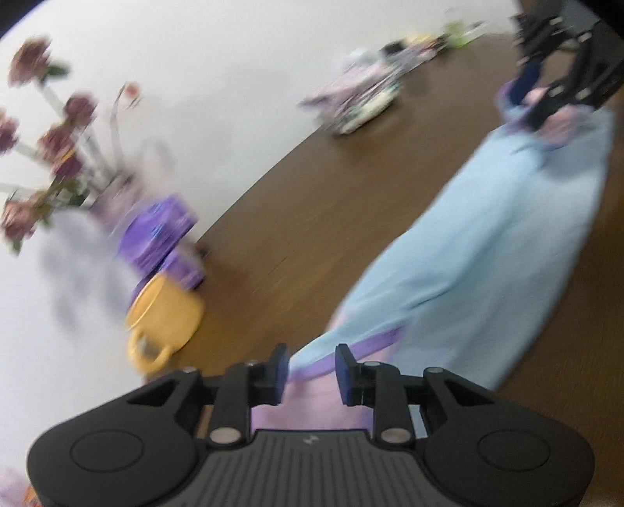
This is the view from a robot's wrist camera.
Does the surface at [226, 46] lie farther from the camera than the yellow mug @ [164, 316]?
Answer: yes
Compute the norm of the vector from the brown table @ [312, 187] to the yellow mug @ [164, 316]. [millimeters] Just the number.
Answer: 292
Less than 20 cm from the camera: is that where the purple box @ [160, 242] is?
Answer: no
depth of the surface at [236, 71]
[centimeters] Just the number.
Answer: 55.9
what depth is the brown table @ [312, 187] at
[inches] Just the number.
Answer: 17.4
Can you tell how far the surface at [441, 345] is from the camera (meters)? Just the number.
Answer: 0.164
